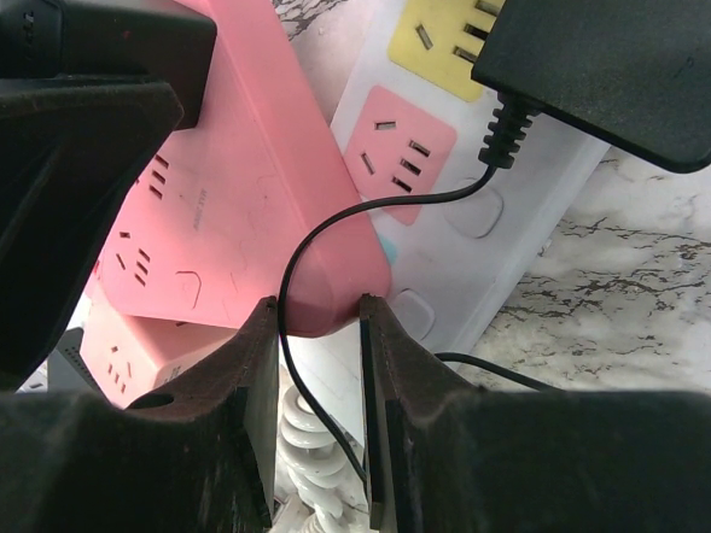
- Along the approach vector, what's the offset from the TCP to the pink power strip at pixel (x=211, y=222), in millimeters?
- Approximately 27 mm.
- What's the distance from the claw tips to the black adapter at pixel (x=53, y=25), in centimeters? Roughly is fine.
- Approximately 10 cm.
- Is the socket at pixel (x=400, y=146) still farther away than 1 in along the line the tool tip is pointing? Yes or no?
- Yes.
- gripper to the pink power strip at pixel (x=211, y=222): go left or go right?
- Left.
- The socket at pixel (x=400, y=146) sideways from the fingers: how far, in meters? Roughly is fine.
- 0.02 m right.
